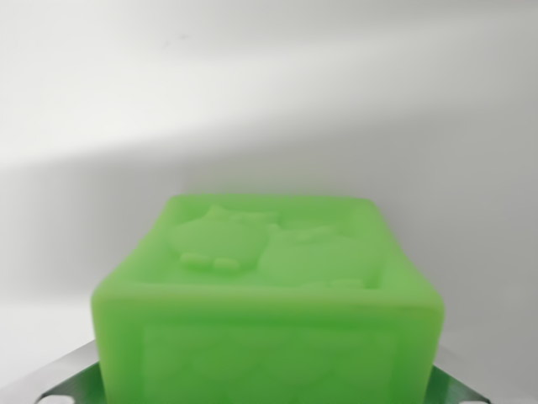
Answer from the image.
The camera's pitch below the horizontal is 73°.
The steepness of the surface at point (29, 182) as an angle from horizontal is 0°.
